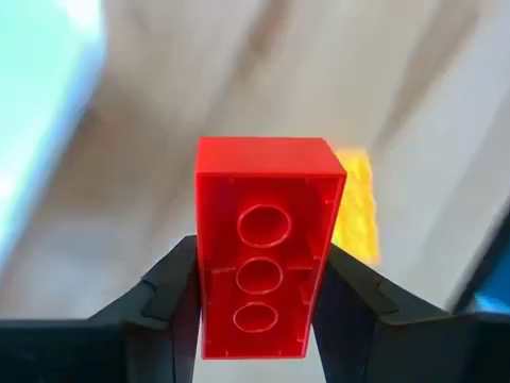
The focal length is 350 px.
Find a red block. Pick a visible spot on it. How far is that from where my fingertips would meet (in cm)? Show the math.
Where the fingertips would meet: at (254, 255), depth ≈ 11.0 cm
Red block: at (265, 247), depth ≈ 8.1 cm
Forward = object depth − fingertip depth = 8.1 − 11.0 = -2.9 cm
Right of the fingertips ≈ 0.0 cm
Down from the fingertips ≈ -0.7 cm
Total distance = √(forward² + right² + down²) = √((-2.9)² + 0.0² + (-0.7)²) = 3.0 cm
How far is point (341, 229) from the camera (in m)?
0.20
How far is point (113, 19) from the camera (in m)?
0.16
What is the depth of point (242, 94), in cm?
18.8
